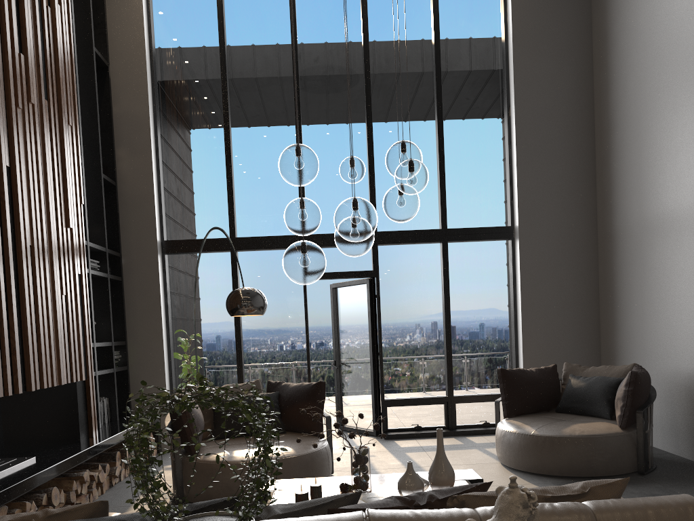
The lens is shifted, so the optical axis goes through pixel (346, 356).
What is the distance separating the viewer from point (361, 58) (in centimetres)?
721

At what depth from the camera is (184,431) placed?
478 cm

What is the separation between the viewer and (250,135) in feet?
23.6

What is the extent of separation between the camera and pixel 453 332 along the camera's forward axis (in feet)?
24.2

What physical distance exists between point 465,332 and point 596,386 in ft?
6.79

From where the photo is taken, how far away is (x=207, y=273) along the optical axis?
7.26 meters

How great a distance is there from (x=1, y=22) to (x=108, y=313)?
117 inches

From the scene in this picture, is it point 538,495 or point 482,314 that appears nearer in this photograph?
point 538,495

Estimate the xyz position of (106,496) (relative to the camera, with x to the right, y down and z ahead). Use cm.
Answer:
(-209, 121, 515)

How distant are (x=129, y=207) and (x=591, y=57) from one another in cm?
573

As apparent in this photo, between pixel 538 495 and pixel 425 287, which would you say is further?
pixel 425 287

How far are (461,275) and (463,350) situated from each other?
0.93m

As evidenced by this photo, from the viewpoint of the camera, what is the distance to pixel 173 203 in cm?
721

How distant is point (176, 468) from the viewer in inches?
187

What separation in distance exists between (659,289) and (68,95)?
5.82 m

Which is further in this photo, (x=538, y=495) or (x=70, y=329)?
(x=70, y=329)

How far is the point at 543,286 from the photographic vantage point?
7.13 m

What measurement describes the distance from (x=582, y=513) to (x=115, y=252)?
6269mm

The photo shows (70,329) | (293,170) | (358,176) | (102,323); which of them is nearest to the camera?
(293,170)

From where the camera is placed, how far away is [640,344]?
6.26m

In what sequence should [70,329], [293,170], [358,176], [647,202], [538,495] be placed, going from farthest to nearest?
[647,202]
[70,329]
[358,176]
[293,170]
[538,495]

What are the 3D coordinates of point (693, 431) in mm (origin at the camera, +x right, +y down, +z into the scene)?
(3165, 681, 5415)

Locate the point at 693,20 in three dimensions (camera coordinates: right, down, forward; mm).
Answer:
(3001, -2916, 5136)
